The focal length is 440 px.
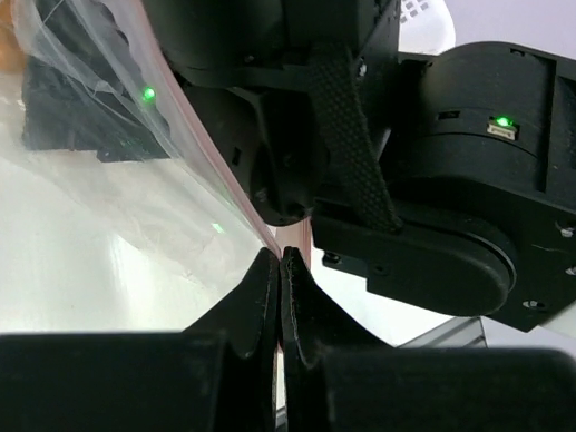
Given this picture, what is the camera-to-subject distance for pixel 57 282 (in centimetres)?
27.9

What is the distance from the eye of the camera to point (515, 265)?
0.380 ft

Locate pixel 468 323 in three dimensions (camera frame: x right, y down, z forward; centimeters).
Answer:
(25.9, 15.4, 63.3)

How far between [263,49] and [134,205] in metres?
0.239

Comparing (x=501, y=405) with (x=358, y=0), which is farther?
(x=358, y=0)

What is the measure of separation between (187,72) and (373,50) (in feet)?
0.173

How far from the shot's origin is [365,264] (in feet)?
0.425

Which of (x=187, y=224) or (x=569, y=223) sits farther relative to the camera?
(x=187, y=224)

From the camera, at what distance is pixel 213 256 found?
35.7cm

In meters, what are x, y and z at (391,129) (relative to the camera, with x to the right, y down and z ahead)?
(0.034, -0.029, 0.145)

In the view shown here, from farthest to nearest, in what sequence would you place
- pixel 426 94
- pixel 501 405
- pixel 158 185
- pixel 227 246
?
pixel 227 246, pixel 158 185, pixel 426 94, pixel 501 405

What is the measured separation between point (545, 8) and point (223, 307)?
0.628 meters

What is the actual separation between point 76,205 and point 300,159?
0.210m

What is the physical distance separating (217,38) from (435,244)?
7.6cm

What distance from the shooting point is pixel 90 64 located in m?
0.193

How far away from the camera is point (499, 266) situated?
0.366 feet

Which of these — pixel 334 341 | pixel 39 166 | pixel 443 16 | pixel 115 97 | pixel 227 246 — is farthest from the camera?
pixel 443 16

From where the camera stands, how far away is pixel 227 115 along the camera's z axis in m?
0.140

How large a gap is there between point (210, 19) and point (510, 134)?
83 millimetres

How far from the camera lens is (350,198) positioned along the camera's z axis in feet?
0.388

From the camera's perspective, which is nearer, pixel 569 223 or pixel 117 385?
pixel 117 385

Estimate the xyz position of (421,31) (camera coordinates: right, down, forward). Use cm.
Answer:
(16.0, -22.1, 51.6)

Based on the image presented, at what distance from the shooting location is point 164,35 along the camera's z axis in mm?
115
